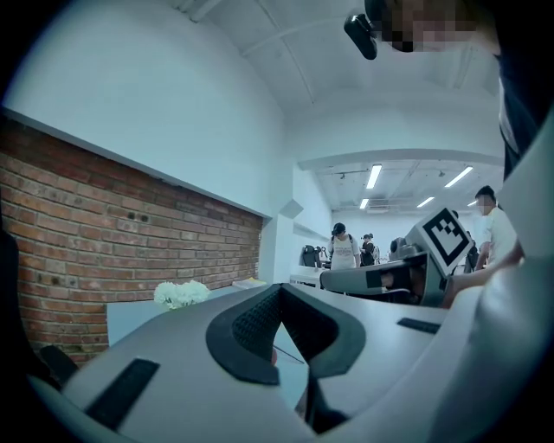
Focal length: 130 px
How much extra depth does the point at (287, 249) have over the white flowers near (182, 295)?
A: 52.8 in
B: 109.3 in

A

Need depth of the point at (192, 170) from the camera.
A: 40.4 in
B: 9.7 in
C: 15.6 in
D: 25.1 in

D

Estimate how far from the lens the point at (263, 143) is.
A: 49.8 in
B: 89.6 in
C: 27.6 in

A

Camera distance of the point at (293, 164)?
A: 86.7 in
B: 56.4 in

B

